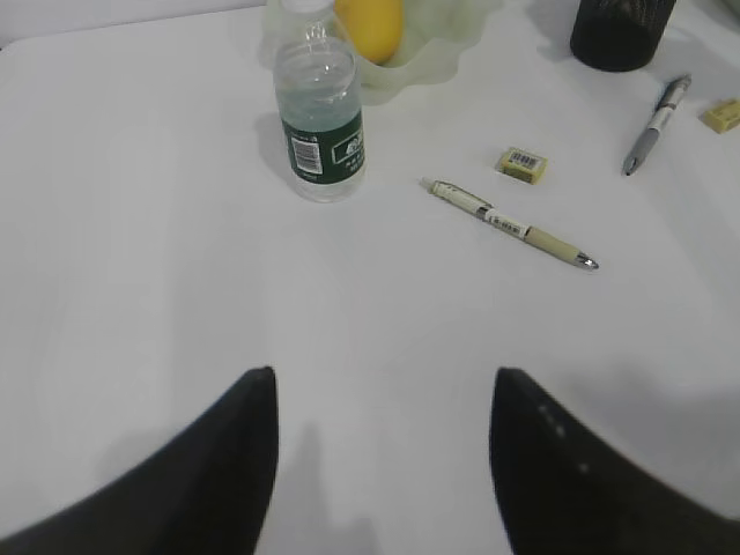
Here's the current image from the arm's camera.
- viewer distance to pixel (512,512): 0.104 m.
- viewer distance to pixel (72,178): 0.483 m.
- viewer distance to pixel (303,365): 0.373 m.
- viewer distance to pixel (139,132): 0.513 m.
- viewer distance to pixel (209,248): 0.433 m.
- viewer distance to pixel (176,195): 0.466 m.
